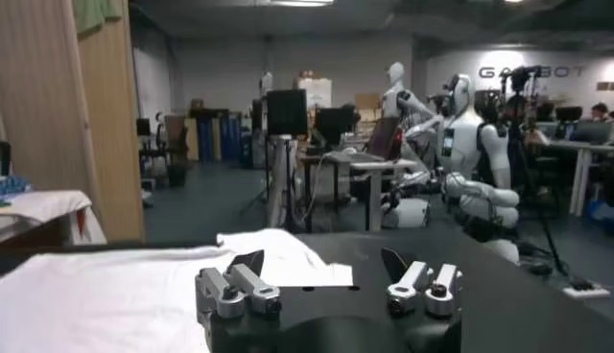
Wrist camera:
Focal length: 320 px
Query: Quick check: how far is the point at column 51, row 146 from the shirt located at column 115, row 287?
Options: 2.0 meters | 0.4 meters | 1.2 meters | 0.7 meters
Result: 2.0 meters
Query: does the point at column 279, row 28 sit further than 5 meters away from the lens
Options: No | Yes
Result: Yes
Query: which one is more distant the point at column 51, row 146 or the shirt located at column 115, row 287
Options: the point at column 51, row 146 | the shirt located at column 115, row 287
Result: the point at column 51, row 146
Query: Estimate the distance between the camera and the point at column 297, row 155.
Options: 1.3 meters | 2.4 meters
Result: 2.4 meters
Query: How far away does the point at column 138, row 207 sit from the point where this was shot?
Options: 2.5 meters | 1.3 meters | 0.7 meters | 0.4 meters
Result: 2.5 meters
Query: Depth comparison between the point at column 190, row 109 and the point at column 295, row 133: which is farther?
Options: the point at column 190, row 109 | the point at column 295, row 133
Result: the point at column 190, row 109
